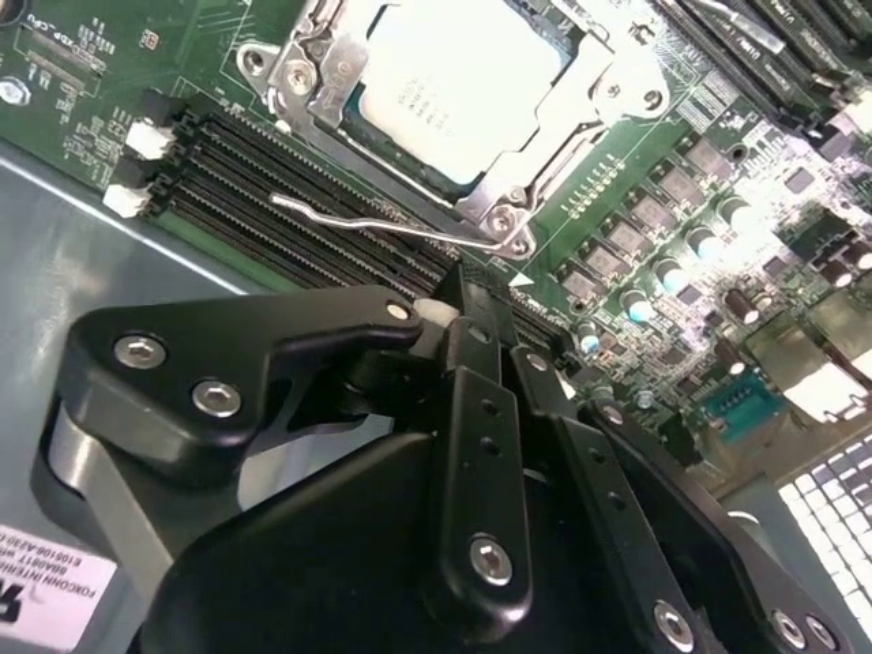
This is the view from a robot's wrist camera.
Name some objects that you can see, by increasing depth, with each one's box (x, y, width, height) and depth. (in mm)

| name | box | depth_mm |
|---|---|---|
| black RAM slot | [751, 0, 95, 74] | 139 |
| black RAM slot | [655, 0, 127, 123] | 139 |
| cylindrical capacitor | [717, 196, 43, 37] | 160 |
| cylindrical capacitor | [843, 241, 29, 30] | 164 |
| cylindrical capacitor | [687, 226, 36, 34] | 166 |
| cylindrical capacitor | [820, 259, 33, 30] | 167 |
| cylindrical capacitor | [654, 258, 35, 36] | 172 |
| green motherboard | [0, 0, 872, 425] | 174 |
| cylindrical capacitor | [620, 289, 35, 34] | 179 |
| cylindrical capacitor | [723, 289, 37, 37] | 181 |
| cylindrical capacitor | [578, 320, 23, 34] | 188 |
| cylindrical capacitor | [714, 338, 31, 38] | 194 |

